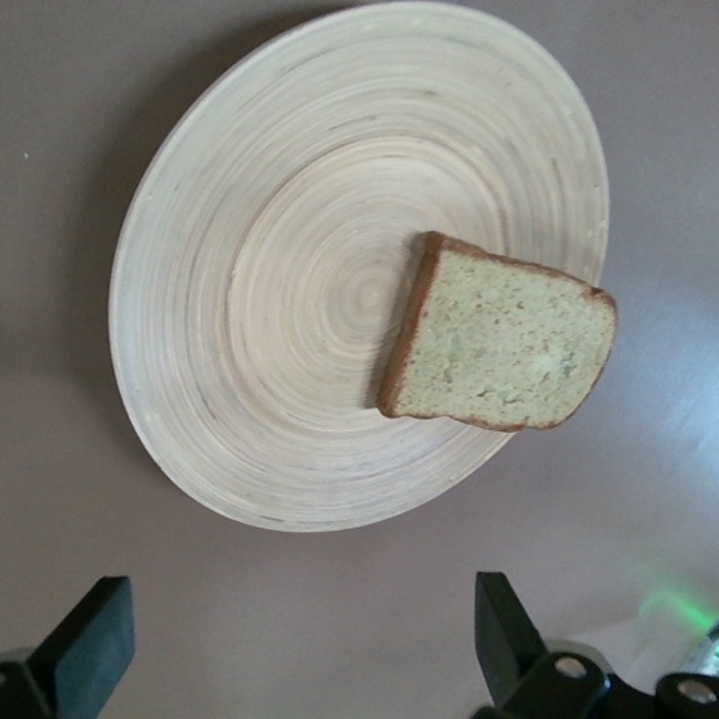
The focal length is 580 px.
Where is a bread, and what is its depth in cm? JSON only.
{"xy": [504, 345], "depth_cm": 36.3}
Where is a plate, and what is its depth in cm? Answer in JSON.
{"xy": [379, 126], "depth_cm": 28.9}
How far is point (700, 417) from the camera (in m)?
0.631
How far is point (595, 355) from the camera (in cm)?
38.1
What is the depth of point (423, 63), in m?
0.276
